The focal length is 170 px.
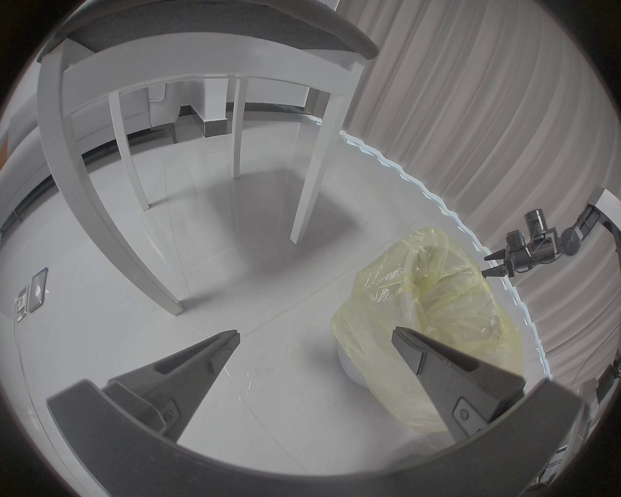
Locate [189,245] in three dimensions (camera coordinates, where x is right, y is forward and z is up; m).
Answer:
(-0.303, 0.365, 0.010)

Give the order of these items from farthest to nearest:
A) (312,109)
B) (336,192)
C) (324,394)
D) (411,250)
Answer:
(312,109)
(336,192)
(324,394)
(411,250)

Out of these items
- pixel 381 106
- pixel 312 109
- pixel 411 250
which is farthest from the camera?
pixel 312 109

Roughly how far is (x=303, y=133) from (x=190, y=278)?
4.236 ft

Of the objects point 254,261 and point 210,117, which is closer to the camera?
point 254,261

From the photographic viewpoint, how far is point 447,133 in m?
0.81

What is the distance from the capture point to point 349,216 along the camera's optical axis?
0.60 meters

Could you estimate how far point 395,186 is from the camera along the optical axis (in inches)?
37.80

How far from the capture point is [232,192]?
52.2cm

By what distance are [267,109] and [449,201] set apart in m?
1.90

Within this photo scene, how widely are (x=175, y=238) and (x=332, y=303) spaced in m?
0.43

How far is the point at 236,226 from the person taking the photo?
442 mm

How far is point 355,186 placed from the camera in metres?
0.78

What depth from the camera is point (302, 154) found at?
853 mm

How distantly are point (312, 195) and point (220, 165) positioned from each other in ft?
1.71

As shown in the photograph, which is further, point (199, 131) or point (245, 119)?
point (245, 119)

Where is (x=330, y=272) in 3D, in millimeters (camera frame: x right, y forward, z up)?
(51, 431, -59)

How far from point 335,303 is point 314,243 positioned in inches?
7.10

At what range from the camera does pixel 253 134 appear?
900 millimetres

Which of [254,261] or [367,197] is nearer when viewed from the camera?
[254,261]

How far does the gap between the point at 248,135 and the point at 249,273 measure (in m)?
0.96

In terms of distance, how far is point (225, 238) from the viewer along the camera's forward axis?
0.41 meters

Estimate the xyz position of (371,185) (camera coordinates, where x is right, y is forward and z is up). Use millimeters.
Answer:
(329, 843, 345)
